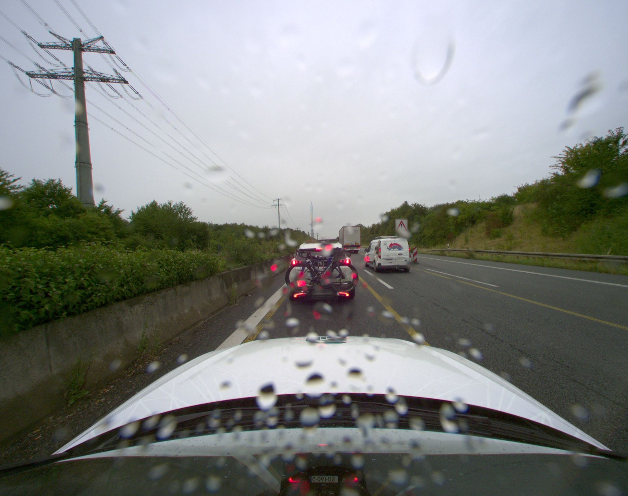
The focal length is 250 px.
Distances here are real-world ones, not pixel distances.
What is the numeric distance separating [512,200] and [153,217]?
57047 millimetres

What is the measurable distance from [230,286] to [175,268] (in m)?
2.32

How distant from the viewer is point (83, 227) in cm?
2515

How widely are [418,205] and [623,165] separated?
3638cm

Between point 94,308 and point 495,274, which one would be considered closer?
point 94,308

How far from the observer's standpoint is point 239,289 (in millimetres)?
7453

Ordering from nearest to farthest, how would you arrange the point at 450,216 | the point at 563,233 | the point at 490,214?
1. the point at 563,233
2. the point at 490,214
3. the point at 450,216

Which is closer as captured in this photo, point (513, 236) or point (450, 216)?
point (513, 236)

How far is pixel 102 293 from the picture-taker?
10.1 feet

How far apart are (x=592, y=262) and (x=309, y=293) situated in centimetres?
1487

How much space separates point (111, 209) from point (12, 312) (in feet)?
146

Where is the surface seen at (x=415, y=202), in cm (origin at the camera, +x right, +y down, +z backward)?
(2337, -1042, -5584)

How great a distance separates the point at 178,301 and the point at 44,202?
3967cm

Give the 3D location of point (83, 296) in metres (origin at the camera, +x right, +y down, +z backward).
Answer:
(-2.49, 0.51, -2.79)

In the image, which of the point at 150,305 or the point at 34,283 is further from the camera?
the point at 150,305

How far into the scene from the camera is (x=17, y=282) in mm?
2278

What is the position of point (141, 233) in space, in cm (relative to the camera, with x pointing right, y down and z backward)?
(-2425, -202, -3579)

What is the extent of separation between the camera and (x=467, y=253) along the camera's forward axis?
69.4ft

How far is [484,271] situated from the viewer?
39.2 feet

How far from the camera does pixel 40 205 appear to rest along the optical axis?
29989 mm

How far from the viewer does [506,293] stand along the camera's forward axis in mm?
6842

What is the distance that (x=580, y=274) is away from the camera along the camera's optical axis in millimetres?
10135

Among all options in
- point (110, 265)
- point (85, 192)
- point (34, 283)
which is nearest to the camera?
point (34, 283)
